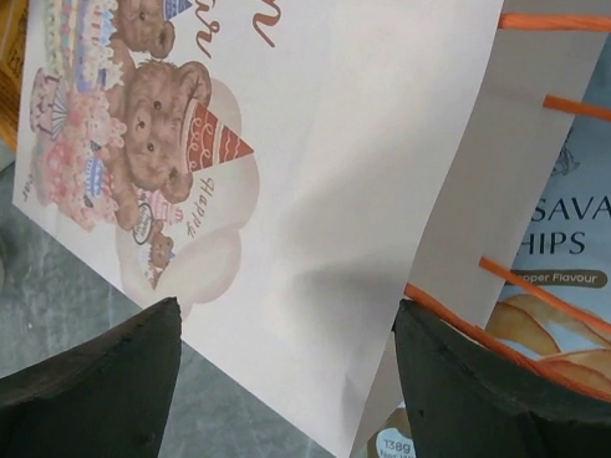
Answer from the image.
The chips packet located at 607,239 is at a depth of 222 millimetres.
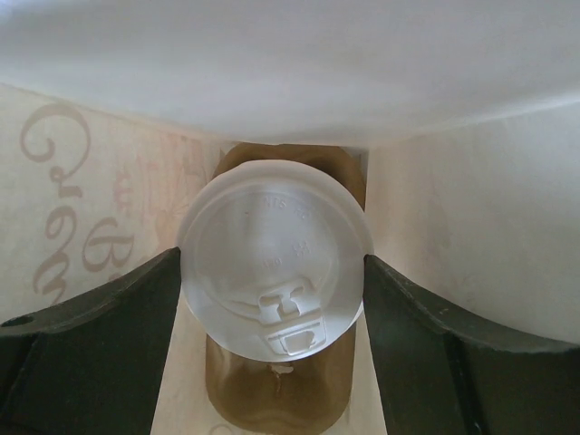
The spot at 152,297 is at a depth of 112 millimetres.
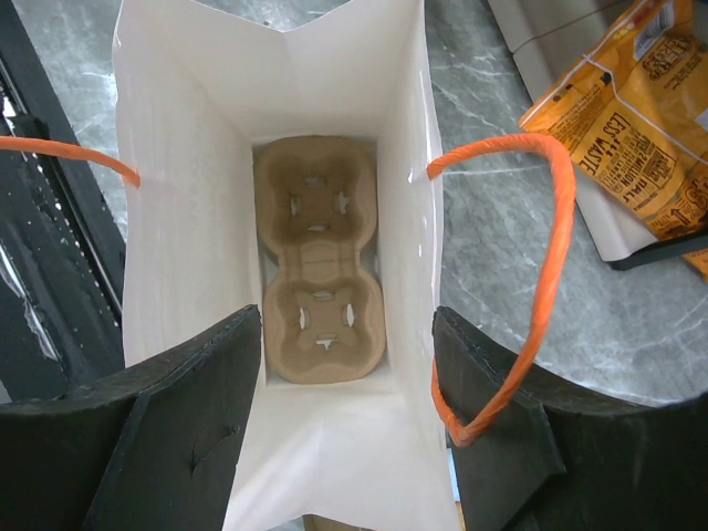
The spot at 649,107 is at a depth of 387 millimetres.
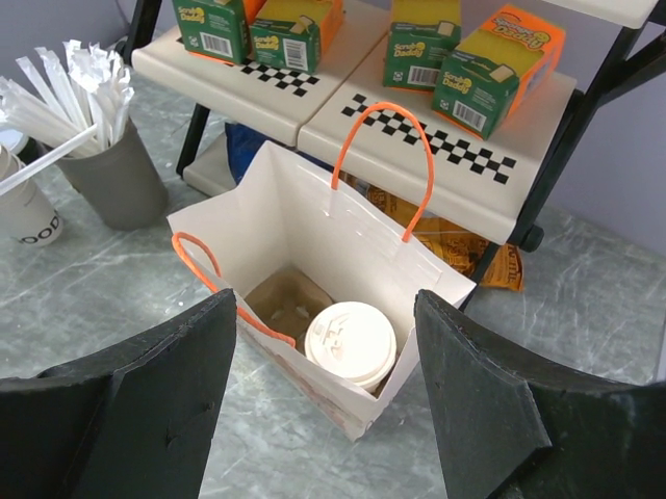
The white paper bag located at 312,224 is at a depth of 407 millimetres.
